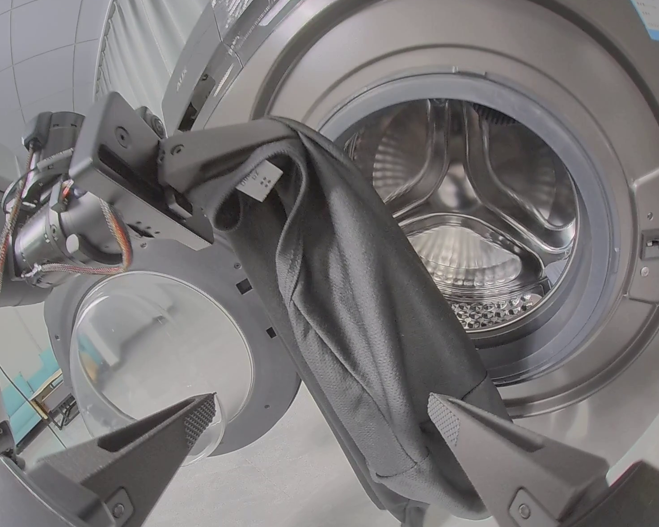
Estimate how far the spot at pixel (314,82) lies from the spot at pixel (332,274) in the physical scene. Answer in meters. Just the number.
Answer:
0.174
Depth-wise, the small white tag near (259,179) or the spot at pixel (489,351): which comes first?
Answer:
small white tag near (259,179)
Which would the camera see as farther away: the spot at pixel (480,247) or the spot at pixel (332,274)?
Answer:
spot at pixel (480,247)
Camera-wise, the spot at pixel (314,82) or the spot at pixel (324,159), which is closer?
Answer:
spot at pixel (324,159)
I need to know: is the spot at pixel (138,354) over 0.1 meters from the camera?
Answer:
yes
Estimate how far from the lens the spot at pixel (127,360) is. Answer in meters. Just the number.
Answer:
0.264
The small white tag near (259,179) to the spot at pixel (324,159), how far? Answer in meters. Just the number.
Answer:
0.033
